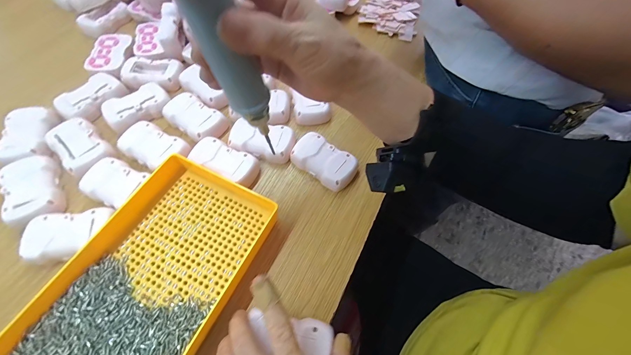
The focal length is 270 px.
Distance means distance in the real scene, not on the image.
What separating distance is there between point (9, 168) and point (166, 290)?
25.7 centimetres

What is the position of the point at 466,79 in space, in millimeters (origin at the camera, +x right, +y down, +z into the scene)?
(211, -137, 376)

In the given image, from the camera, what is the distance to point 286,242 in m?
0.31

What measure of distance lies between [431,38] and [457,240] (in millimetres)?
998

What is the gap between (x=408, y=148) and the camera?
252 millimetres

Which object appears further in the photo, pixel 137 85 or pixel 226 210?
pixel 137 85

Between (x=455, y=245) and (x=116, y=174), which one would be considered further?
(x=455, y=245)

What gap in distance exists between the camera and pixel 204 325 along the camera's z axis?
9.88 inches

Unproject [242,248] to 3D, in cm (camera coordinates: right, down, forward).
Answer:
(-8.0, 7.8, 29.6)

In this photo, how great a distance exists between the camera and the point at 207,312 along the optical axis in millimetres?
260

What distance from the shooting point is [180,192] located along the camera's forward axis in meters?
0.33

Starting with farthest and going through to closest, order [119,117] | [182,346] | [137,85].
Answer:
[137,85]
[119,117]
[182,346]

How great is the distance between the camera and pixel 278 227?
12.51 inches

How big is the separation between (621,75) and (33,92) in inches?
29.56

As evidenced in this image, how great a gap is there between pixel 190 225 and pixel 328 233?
0.16 meters

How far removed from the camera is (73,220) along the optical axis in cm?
29.7

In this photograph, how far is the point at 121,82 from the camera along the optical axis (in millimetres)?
413

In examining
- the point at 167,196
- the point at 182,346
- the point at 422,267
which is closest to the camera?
the point at 182,346

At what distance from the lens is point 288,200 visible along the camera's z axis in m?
0.34

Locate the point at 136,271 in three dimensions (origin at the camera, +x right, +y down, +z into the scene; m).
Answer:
(-0.185, 0.097, 0.279)

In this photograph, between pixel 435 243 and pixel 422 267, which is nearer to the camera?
pixel 422 267

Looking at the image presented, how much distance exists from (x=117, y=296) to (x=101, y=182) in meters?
0.14

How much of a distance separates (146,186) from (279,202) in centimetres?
15.7
